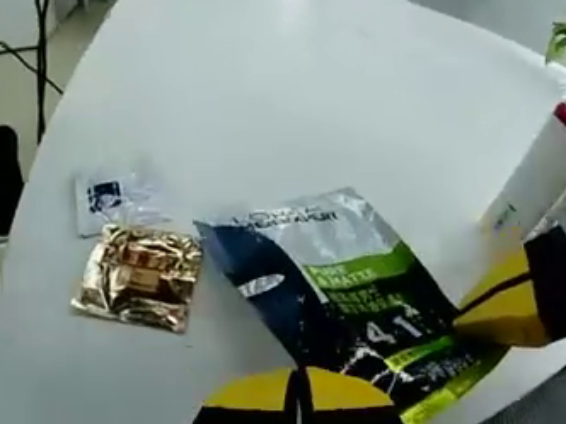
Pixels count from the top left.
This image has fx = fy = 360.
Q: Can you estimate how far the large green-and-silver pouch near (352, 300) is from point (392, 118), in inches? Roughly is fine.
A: Measured in 3D, the distance from point (392, 118) to the large green-and-silver pouch near (352, 300) is 11 inches.
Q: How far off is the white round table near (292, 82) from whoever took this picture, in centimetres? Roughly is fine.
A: The camera is separated from the white round table near (292, 82) by 38 centimetres.
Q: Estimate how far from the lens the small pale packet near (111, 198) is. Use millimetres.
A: The z-distance from the camera to the small pale packet near (111, 198) is 220 millimetres.
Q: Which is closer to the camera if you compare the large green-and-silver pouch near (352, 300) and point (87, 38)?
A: In the depth comparison of the large green-and-silver pouch near (352, 300) and point (87, 38), the closer one is the large green-and-silver pouch near (352, 300).
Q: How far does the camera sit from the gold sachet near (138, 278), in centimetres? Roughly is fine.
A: The camera sees the gold sachet near (138, 278) at a depth of 18 centimetres.
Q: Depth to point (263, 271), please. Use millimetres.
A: Point (263, 271) is at a depth of 167 millimetres.
